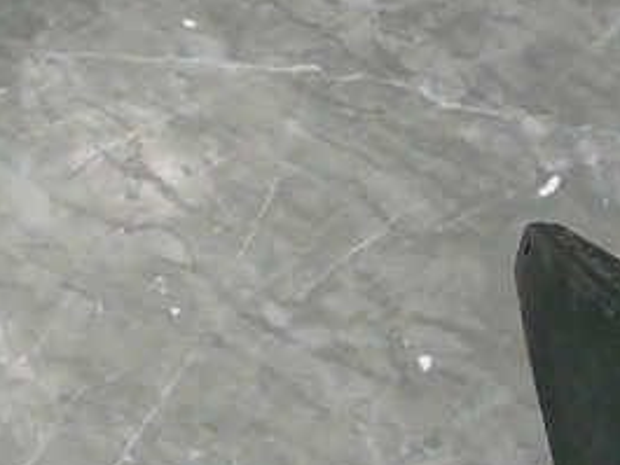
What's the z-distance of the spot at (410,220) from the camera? 32.6 cm
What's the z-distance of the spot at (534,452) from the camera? 31.6 cm
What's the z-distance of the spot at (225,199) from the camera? 32.9 cm
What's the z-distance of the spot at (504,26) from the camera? 33.3 cm
